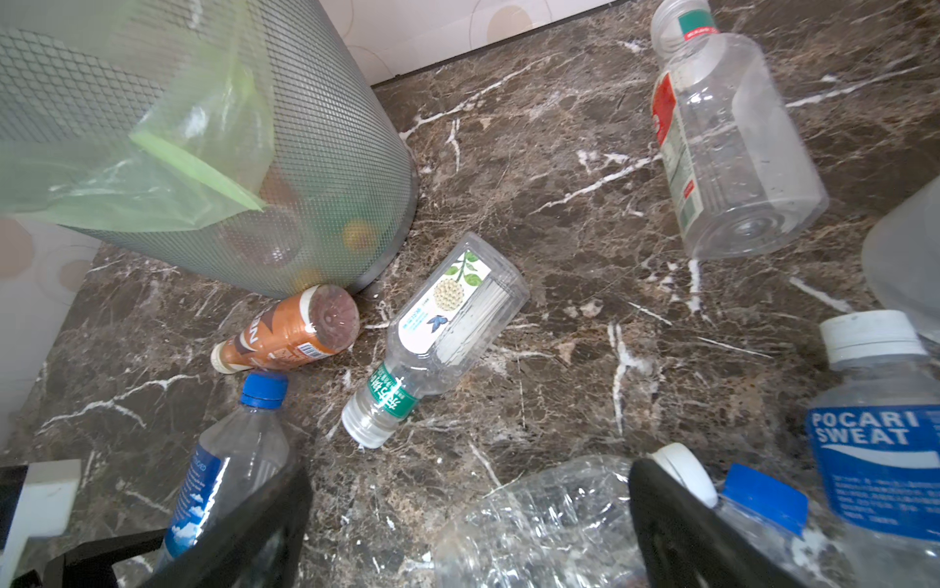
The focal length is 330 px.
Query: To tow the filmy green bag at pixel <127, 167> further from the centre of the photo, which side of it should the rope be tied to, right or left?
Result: left
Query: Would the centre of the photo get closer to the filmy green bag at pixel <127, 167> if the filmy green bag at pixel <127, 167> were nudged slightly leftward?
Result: no
